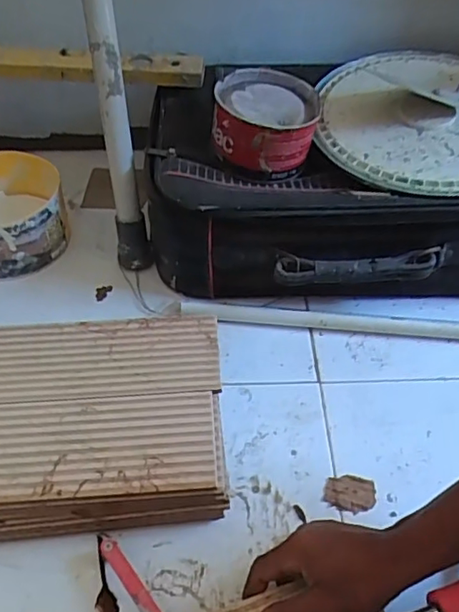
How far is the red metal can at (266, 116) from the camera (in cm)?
69.7
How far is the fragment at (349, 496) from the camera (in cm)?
57.7
